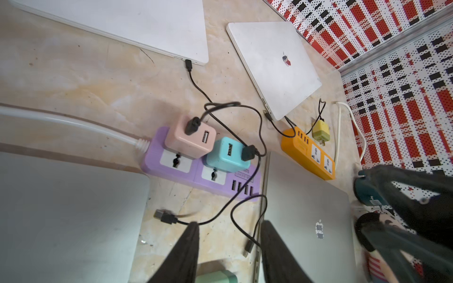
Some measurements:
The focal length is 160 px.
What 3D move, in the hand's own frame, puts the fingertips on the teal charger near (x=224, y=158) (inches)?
left: 0.2 inches; up: 0.0 inches; forward: 2.9 inches
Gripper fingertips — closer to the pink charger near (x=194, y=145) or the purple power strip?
the pink charger
